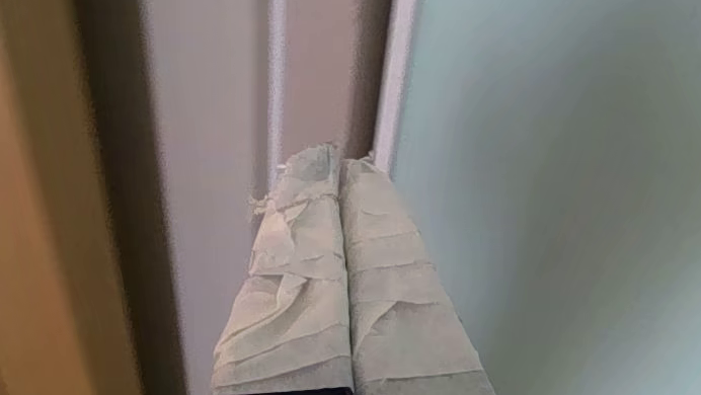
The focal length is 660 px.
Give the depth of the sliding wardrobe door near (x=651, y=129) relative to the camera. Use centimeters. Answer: ~31.5 cm.
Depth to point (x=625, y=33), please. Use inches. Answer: ~11.8 in.
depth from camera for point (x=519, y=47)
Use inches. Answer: ~13.0 in.
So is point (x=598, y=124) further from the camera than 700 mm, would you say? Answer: Nope.
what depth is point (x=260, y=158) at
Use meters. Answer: ~0.438 m.
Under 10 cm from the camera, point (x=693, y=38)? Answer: Nope.
